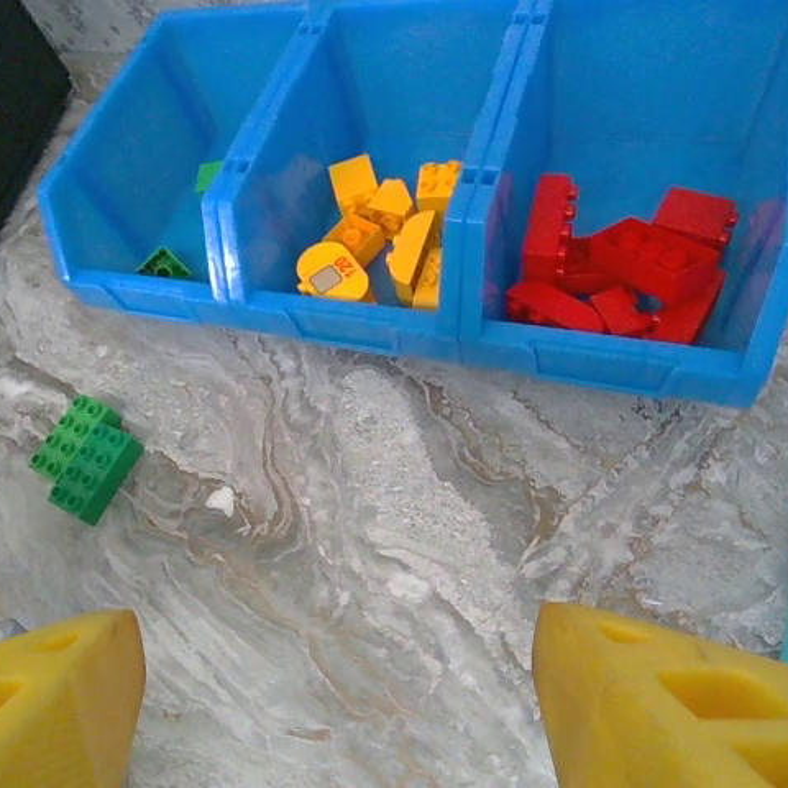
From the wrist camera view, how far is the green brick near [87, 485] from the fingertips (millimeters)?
368

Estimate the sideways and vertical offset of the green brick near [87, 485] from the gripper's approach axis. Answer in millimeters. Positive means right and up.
-162, -163

